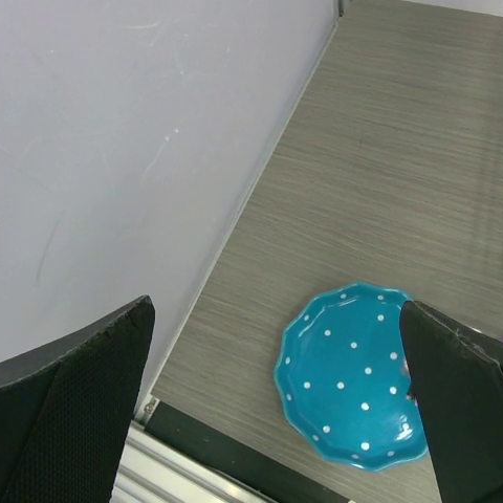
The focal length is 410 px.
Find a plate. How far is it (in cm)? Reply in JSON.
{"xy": [342, 379], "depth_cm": 45.9}
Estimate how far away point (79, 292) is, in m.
0.377
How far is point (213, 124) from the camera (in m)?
0.475
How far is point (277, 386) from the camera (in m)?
0.459
